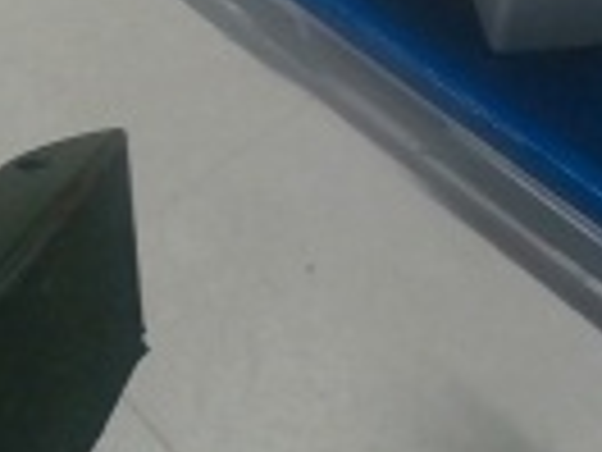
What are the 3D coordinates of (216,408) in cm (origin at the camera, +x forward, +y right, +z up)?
(14.8, -1.2, -2.6)

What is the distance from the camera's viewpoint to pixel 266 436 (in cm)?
14.5

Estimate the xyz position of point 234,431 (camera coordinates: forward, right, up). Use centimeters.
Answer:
(14.6, -0.9, -2.9)

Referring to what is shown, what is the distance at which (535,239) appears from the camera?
0.160m

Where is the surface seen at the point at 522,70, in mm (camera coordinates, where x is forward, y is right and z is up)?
(163, 38, 26)

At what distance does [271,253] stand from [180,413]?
0.030 metres

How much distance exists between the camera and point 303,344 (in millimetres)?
153

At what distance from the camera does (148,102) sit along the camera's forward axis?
0.593 feet

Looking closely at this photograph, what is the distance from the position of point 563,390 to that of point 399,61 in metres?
0.059

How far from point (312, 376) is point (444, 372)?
0.020 m

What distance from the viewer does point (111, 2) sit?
196mm

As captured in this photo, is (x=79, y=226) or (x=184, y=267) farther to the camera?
(x=184, y=267)

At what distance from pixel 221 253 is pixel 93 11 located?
6.2 cm

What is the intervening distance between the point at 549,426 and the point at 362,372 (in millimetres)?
29

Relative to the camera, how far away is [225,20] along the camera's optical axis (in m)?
0.192

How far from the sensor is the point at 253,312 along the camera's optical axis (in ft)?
0.513

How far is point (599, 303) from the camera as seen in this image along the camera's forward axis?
6.10 inches

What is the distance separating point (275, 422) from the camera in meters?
0.147
